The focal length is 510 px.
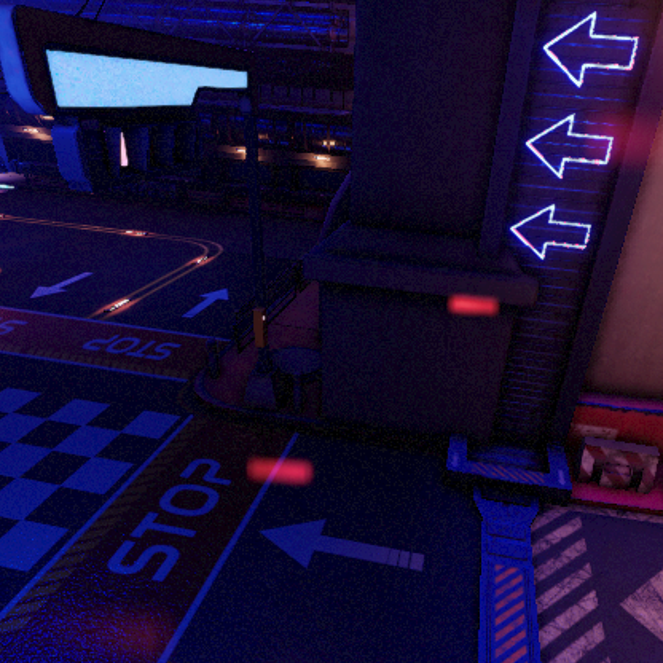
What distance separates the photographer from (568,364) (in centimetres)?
983

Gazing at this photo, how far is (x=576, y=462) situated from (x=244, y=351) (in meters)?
9.36

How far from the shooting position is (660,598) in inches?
295

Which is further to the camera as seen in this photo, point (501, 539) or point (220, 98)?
point (220, 98)

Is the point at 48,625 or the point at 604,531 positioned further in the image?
the point at 604,531

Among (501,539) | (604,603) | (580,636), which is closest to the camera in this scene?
(580,636)

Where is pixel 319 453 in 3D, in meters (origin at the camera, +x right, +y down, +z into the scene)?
(-0.22, 2.71, 11.06)

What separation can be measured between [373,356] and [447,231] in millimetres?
2956

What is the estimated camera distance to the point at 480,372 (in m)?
10.3

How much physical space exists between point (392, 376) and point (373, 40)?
617 centimetres

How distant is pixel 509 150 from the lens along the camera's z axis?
8728 mm

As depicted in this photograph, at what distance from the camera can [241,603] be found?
770cm

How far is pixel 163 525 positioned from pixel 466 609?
17.8 ft

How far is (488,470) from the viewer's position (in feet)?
32.2

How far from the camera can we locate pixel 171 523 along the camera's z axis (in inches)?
364

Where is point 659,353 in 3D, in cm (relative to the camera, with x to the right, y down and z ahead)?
(700, 47, 1013)

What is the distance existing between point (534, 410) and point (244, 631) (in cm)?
715

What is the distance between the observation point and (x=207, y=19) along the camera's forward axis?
31.0 metres

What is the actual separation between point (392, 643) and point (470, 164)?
26.3 feet

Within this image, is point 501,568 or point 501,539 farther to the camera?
point 501,539

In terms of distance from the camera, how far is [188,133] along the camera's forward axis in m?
7.89

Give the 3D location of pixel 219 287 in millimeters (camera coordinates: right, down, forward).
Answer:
(-4167, -1562, 20418)

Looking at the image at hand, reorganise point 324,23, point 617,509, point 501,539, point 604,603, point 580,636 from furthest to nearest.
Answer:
point 324,23 > point 617,509 > point 501,539 > point 604,603 > point 580,636
